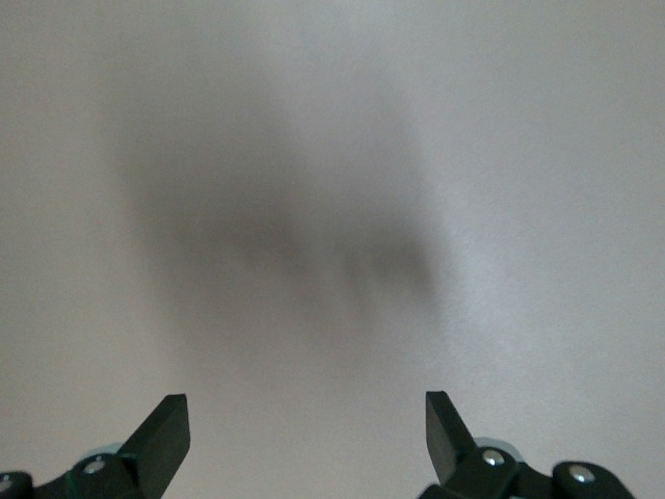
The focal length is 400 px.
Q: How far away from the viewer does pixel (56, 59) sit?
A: ~36.0 cm
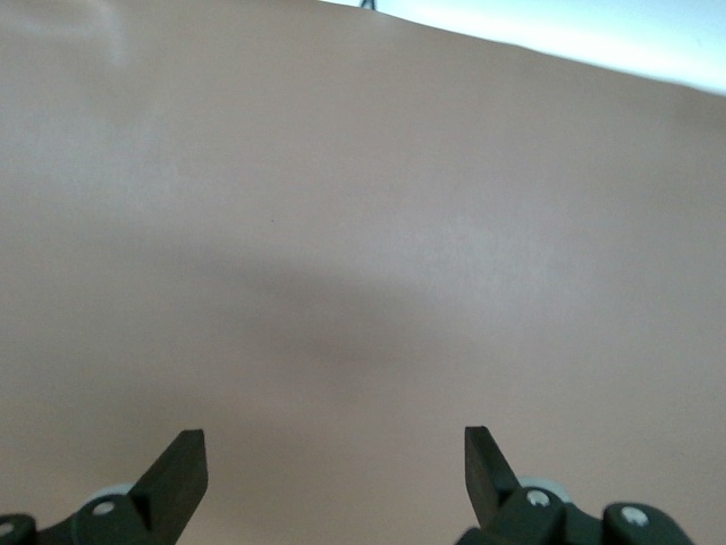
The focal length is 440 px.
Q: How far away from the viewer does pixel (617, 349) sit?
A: ~52.3 cm
